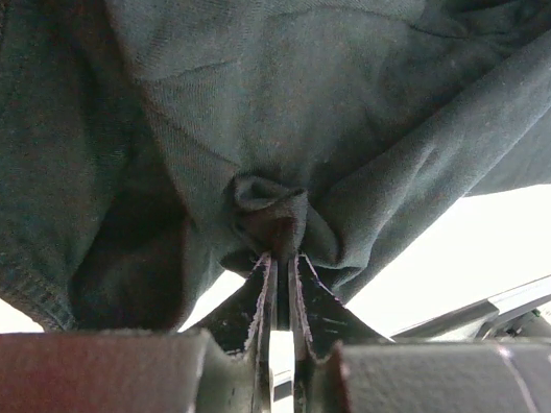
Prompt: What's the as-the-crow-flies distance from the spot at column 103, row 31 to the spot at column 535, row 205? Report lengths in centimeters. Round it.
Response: 38

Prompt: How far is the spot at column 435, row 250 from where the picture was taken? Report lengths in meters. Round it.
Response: 0.31

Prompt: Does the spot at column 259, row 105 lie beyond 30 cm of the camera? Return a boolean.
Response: false

